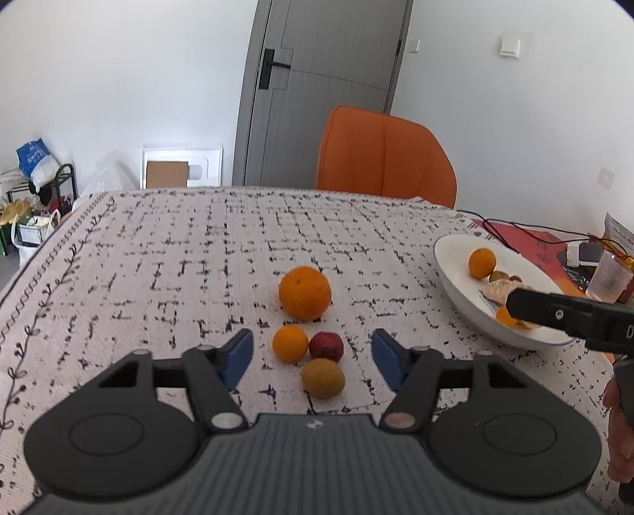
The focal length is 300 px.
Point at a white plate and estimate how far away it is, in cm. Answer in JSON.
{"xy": [452, 251], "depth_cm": 33.2}
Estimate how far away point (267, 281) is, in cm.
25.9
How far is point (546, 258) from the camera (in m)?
0.503
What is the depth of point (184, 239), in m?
0.298
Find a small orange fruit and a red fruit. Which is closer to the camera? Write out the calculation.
Small orange fruit: at (304, 288), depth ~ 22.1 cm
Red fruit: at (327, 346), depth ~ 19.2 cm
Compare the depths: 19.2 < 22.1
Closer: red fruit
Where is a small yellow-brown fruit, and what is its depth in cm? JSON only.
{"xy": [322, 378], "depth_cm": 16.9}
